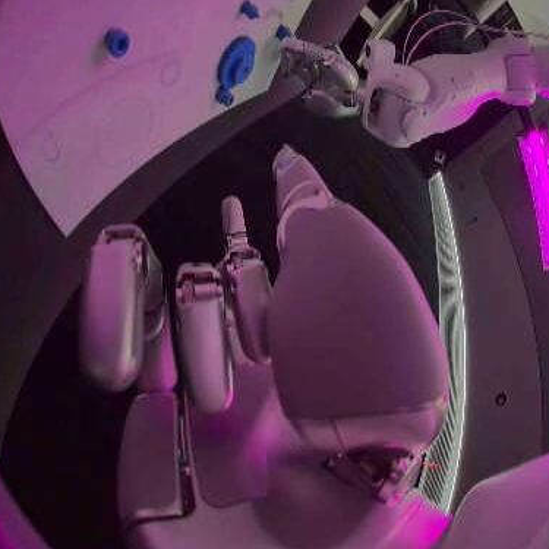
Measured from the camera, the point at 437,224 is 1.59 metres away.
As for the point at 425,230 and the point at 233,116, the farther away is the point at 425,230.
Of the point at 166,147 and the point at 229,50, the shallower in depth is the point at 229,50.
